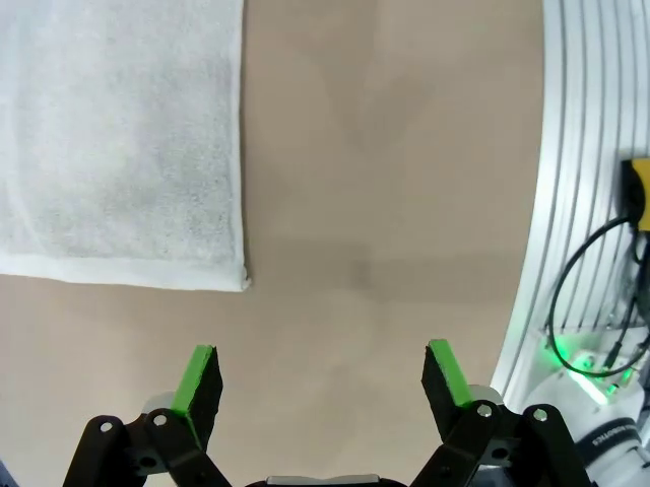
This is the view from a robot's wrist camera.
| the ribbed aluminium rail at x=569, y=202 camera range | 33.7 centimeters |
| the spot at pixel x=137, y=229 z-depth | 21.2 centimeters |
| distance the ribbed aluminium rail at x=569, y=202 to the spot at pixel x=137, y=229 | 40.5 centimeters |
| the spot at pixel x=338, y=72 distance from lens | 18.4 centimeters |
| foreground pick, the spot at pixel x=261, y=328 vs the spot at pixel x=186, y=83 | the spot at pixel x=186, y=83 |
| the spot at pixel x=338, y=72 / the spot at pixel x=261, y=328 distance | 16.1 centimeters |
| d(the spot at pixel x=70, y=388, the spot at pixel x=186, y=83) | 27.1 centimeters |
